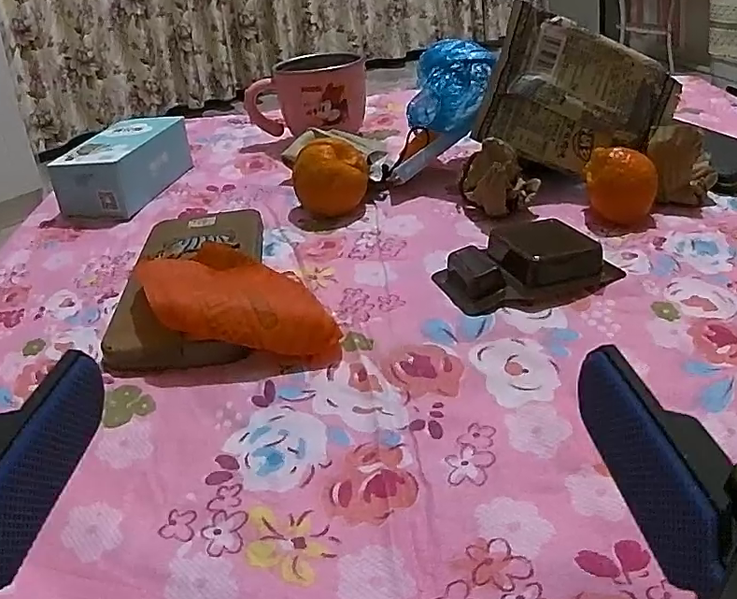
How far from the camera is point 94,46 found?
193.6 cm

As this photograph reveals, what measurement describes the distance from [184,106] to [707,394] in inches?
95.72

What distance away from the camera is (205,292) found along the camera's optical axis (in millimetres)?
248

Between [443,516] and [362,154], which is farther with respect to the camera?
[362,154]

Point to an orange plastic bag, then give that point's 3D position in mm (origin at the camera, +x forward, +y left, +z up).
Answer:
(235, 305), at (242, 56, -3)

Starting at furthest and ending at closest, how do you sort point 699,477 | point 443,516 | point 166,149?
point 166,149
point 443,516
point 699,477

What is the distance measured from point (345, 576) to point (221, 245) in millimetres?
193

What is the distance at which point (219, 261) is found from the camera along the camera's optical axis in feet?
0.986

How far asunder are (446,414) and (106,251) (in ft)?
0.836

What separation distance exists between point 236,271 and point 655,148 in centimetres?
26.0

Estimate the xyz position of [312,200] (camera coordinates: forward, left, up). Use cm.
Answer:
(36.1, 3.5, 6.2)

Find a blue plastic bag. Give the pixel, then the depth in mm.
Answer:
(455, 79), 363 mm

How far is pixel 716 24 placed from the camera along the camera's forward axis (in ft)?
6.269

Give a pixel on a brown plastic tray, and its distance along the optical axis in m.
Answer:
[530,266], 0.265 m

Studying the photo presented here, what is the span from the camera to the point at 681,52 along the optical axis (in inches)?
93.35

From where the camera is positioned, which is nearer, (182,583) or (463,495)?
(182,583)

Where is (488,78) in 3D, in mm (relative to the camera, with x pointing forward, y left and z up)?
(354, -81, 142)

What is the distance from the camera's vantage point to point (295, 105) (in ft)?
1.492

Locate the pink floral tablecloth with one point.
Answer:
(357, 496)

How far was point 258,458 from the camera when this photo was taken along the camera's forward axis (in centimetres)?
20.7

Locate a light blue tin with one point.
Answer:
(120, 168)

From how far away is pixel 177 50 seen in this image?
2.130 m

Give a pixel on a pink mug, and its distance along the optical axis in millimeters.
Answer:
(315, 89), 443 millimeters
